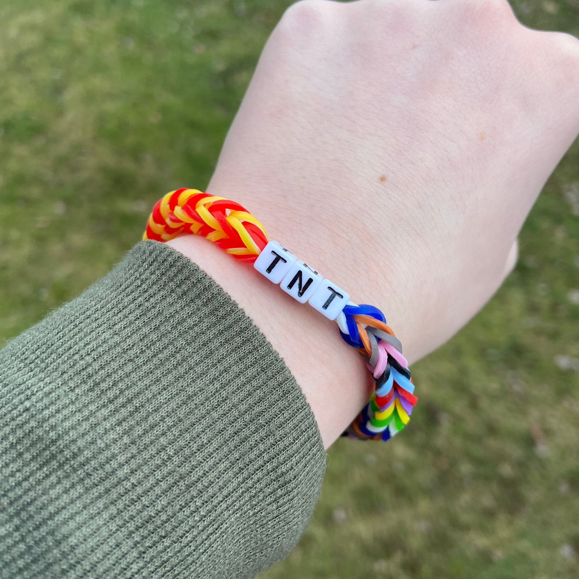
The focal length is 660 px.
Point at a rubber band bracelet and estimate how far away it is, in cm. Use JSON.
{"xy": [303, 288], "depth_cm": 12.8}
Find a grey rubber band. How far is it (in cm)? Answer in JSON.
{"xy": [385, 337], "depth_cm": 13.1}
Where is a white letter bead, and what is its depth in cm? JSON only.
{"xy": [274, 261], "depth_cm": 12.8}
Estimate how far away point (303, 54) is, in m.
0.157
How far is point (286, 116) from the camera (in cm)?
15.2
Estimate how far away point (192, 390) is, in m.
0.117
